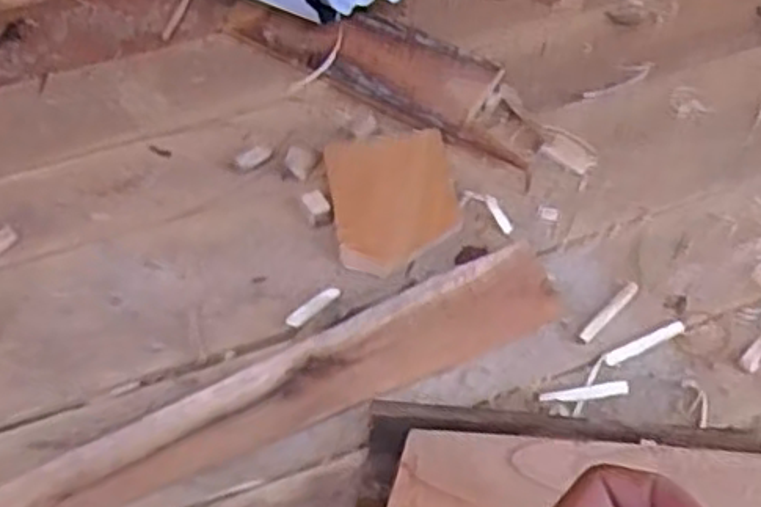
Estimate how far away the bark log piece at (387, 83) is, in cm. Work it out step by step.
Edge pixels: (245, 1), (539, 147)
Actual size ≈ 27.6 cm
Size in the image = √((539 − 245)² + (147 − 1)²) = 328 px
Focal length ≈ 930 px
Depth = focal length × actual size / size in the image = 930 × 27.6 / 328 = 78.3 cm
